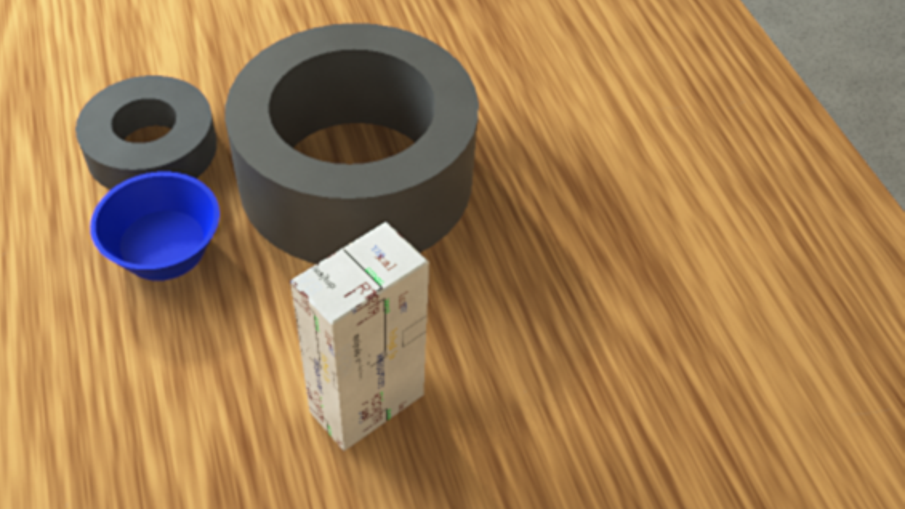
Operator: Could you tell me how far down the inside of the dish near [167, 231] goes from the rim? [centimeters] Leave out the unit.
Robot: 1.6
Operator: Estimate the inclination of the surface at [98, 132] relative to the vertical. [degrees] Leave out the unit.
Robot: 90
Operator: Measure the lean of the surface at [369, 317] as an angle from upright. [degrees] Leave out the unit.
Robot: 0
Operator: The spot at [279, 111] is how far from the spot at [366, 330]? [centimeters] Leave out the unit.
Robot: 16.8
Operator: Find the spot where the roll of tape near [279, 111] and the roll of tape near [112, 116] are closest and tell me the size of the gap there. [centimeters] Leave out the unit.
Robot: 1.5
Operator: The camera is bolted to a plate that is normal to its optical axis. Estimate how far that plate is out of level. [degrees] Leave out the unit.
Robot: 39
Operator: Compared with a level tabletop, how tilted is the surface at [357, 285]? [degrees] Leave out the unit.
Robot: 0
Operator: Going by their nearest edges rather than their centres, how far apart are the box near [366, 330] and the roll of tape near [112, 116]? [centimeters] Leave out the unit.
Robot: 14.2
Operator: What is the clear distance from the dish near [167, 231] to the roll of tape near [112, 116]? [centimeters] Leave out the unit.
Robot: 0.6
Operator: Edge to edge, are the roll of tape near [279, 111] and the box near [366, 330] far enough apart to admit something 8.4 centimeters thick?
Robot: No
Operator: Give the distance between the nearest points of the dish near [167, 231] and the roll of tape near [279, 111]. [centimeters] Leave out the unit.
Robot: 1.3
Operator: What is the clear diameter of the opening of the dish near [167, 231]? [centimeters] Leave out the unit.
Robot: 5.3
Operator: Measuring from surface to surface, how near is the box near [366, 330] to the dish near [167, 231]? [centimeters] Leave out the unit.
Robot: 8.5
